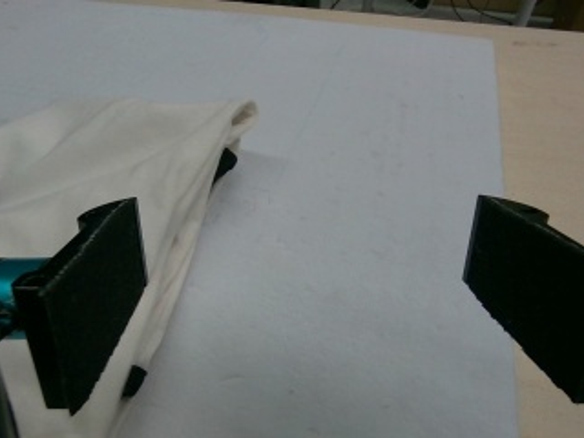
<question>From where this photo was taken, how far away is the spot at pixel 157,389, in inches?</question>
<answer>That's 6in.</answer>
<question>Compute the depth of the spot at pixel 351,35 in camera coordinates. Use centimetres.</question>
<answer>About 37cm from the camera.</answer>
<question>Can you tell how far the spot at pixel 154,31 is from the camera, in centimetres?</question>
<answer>Roughly 39cm from the viewpoint.</answer>
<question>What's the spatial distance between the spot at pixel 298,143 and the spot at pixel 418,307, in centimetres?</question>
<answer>Somewhere around 13cm.</answer>
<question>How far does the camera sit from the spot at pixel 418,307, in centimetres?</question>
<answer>It's roughly 18cm from the lens.</answer>
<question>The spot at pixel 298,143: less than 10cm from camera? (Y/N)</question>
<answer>N</answer>
